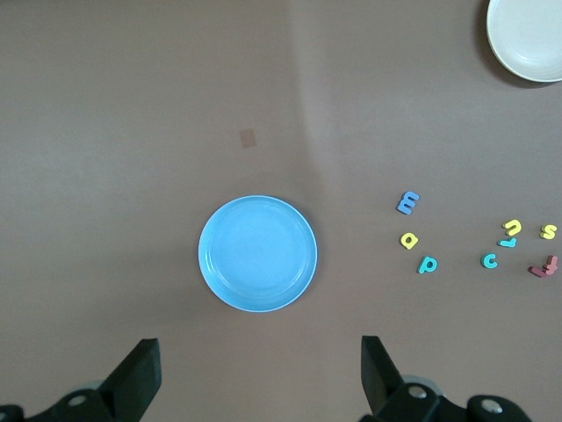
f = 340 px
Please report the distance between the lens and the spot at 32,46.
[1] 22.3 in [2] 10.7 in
1
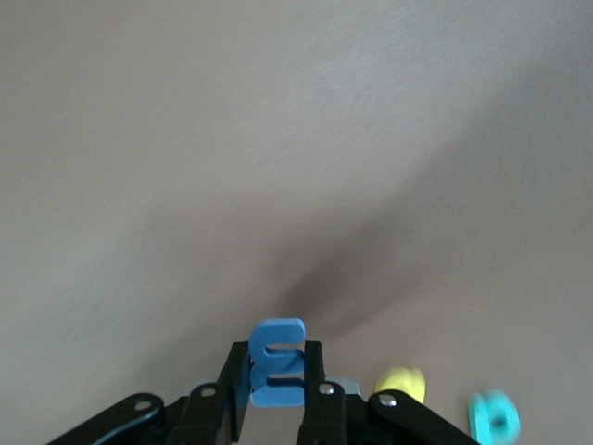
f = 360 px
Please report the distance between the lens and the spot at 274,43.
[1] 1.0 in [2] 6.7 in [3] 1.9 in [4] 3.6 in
2
